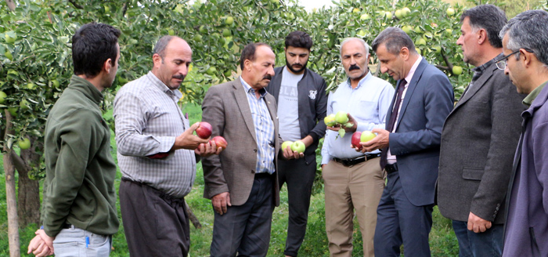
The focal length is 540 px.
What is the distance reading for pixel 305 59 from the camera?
4.92m

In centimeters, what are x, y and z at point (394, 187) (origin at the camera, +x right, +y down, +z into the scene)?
(86, 42, 375)

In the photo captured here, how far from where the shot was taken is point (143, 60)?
507cm

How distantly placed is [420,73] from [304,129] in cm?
141

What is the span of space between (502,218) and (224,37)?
3735mm

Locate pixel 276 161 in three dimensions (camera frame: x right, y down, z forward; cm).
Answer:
(2, 26, 427)

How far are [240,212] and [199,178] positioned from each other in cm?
559

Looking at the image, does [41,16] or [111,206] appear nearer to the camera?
[111,206]

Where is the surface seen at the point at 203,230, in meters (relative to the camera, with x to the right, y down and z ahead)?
(-0.84, 1.24, 6.50)

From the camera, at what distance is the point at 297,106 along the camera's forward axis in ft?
16.0

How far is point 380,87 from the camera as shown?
14.4ft

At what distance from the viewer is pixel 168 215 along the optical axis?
3.49 m

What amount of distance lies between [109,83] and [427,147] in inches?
79.9

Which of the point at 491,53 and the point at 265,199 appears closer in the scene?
the point at 491,53

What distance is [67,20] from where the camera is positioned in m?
4.62

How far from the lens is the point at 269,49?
4.19 m

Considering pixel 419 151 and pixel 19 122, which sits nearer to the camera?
pixel 419 151

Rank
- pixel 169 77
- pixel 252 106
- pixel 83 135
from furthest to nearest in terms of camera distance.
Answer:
pixel 252 106, pixel 169 77, pixel 83 135

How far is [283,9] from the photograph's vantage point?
5879mm

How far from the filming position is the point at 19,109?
4258 millimetres

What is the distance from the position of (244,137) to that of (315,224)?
237cm

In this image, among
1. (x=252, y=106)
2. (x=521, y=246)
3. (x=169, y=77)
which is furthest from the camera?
(x=252, y=106)

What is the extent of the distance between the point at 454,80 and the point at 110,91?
3.28 meters
